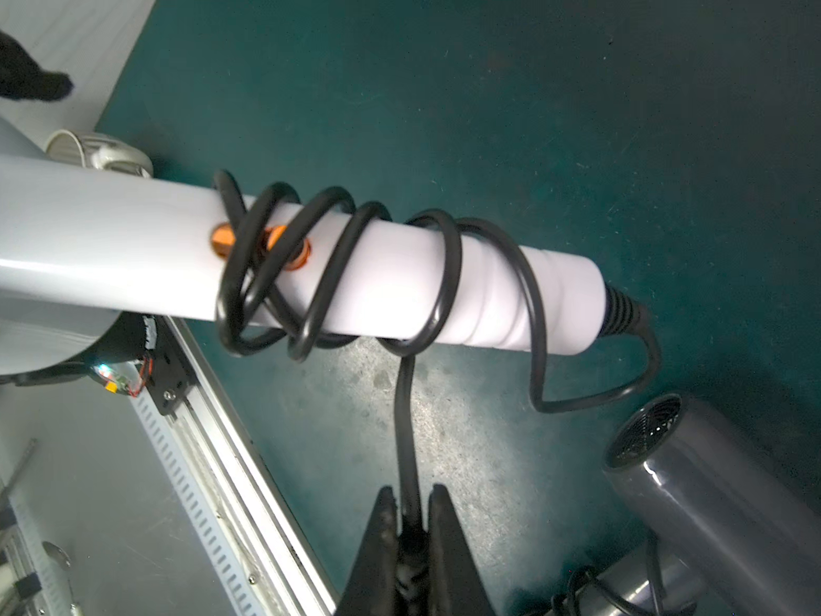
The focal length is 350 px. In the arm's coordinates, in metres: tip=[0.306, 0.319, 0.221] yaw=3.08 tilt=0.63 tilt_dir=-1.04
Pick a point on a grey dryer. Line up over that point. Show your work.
Grey dryer: at (742, 490)
Spot straight below the gripper: (506, 385)
Error right in the picture: about 0.125 m
Error up in the picture: about -0.034 m
Picture right, in the arm's axes = (cos(yaw), sin(yaw)) = (cos(3.08), sin(3.08)) = (-0.998, 0.062)
Picture up, in the arm's axes = (-sin(yaw), cos(yaw)) = (-0.062, -0.998)
Move = error right * picture right + error up * picture up = 0.125 * (-0.998, 0.062) + (-0.034) * (-0.062, -0.998) = (-0.123, 0.042) m
Target = tip + move = (0.306, 0.319) + (-0.123, 0.042) = (0.183, 0.361) m
Distance to move = sqrt((-0.123)^2 + 0.042^2) = 0.130 m
Already lined up (within 0.02 m)? 0.130 >= 0.02, so no
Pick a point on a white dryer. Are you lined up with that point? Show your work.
White dryer: at (382, 273)
Spot straight below the gripper: (506, 385)
Error right in the picture: about -0.008 m
Error up in the picture: about 0.059 m
Picture right, in the arm's axes = (cos(yaw), sin(yaw)) = (cos(3.08), sin(3.08)) = (-0.998, 0.062)
Picture up, in the arm's axes = (-sin(yaw), cos(yaw)) = (-0.062, -0.998)
Move = error right * picture right + error up * picture up = -0.008 * (-0.998, 0.062) + 0.059 * (-0.062, -0.998) = (0.004, -0.059) m
Target = tip + move = (0.306, 0.319) + (0.004, -0.059) = (0.310, 0.260) m
Distance to move = sqrt(0.004^2 + (-0.059)^2) = 0.059 m
Lined up (within 0.02 m)? 0.059 >= 0.02, so no
